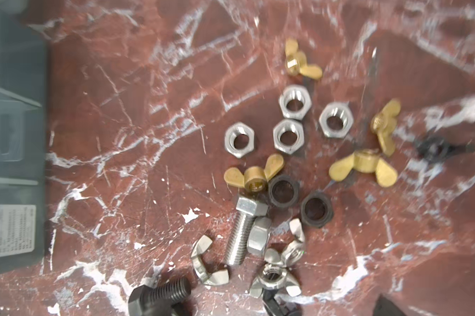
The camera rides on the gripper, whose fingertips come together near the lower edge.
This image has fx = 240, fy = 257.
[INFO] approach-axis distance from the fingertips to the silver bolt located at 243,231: 78 mm
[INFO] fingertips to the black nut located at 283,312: 11 mm right, 71 mm down, 48 mm forward
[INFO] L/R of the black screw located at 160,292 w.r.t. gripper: left
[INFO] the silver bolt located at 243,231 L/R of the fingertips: left
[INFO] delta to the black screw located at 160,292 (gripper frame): 80 mm left, 66 mm down, 61 mm forward
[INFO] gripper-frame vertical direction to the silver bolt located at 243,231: down
